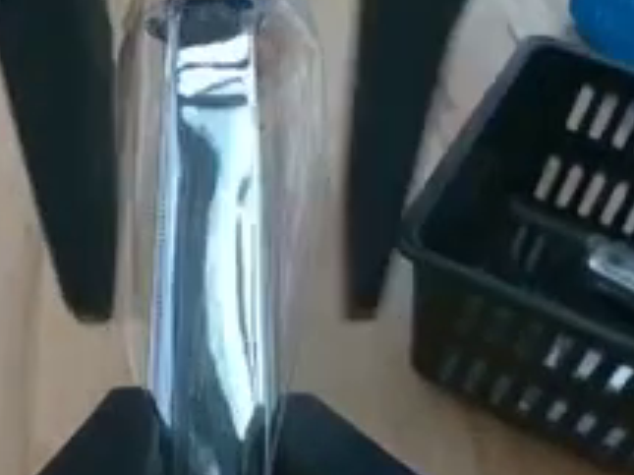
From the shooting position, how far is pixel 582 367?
9.10 inches

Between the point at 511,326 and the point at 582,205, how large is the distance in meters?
0.100

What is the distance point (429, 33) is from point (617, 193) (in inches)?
8.58

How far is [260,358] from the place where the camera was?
10.3 centimetres

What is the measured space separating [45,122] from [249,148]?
2.4cm

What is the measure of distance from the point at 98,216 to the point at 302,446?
3.6 centimetres

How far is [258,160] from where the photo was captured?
110mm

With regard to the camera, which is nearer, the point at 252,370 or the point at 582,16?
the point at 252,370

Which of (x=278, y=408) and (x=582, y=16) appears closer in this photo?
(x=278, y=408)

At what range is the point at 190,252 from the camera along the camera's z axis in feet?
0.345

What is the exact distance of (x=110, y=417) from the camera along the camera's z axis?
0.310 feet

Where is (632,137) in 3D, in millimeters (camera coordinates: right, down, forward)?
(89, -29, 302)

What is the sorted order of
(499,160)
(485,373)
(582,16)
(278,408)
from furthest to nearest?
(582,16) > (499,160) > (485,373) > (278,408)

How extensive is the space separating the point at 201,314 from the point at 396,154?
2.8cm

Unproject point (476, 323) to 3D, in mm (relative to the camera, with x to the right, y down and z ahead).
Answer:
(36, 20, 234)

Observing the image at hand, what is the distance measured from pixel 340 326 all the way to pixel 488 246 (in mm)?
57

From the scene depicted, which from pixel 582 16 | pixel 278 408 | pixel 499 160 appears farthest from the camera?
pixel 582 16

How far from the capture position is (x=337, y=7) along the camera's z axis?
1.327 ft

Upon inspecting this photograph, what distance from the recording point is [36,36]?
109 millimetres

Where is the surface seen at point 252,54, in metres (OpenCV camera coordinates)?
(-0.008, -0.021, 0.114)

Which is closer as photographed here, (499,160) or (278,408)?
(278,408)

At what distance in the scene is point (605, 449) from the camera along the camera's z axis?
249mm

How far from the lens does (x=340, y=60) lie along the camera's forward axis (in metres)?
0.376
